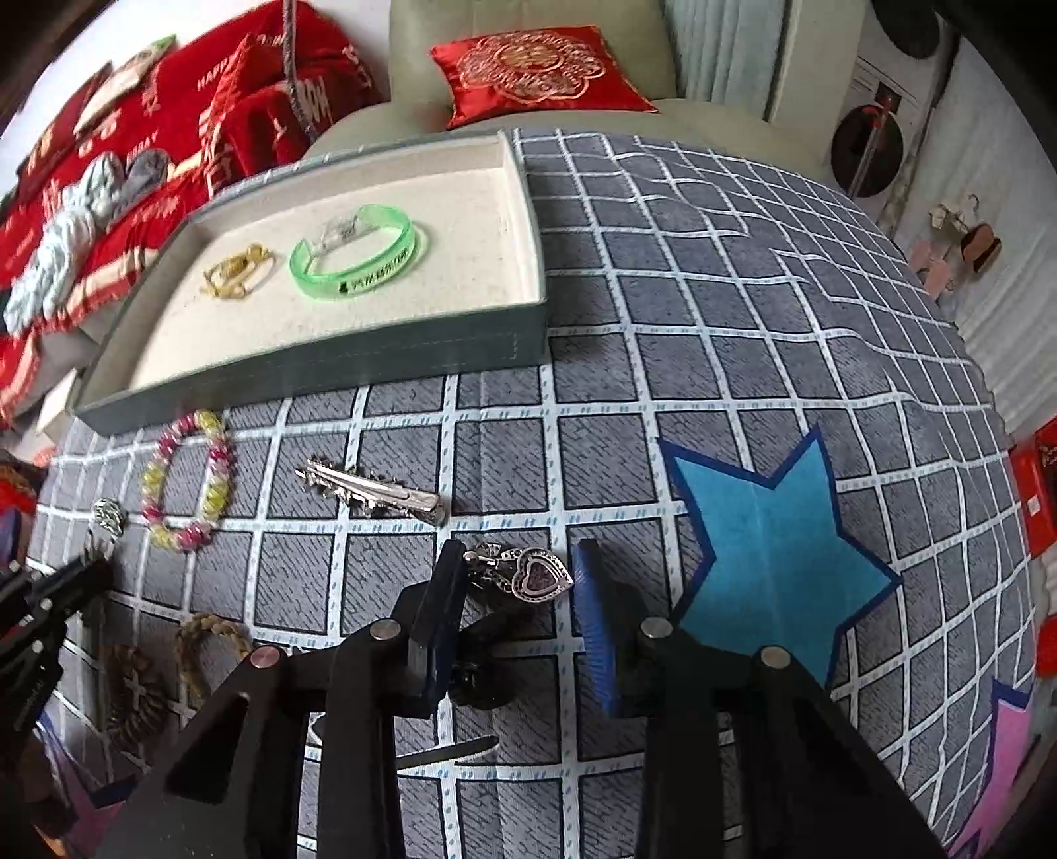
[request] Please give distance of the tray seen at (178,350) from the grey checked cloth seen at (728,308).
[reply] 0.323 m.
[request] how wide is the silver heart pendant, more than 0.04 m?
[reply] No.
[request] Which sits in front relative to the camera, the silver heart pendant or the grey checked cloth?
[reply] The silver heart pendant.
